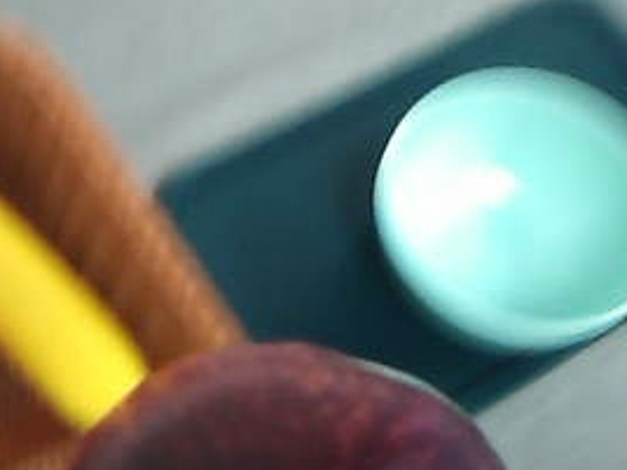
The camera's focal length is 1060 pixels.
Out of the spot at 104,429 and the spot at 497,120, the one further from the camera is the spot at 497,120.
The spot at 101,244 appears at a camera distance of 42.1 cm.
Comparing how far the spot at 387,384 and the spot at 567,83 are from the camera, the nearer is the spot at 387,384.
Given the spot at 403,464 and the spot at 279,178, the farther one from the lens is the spot at 279,178.
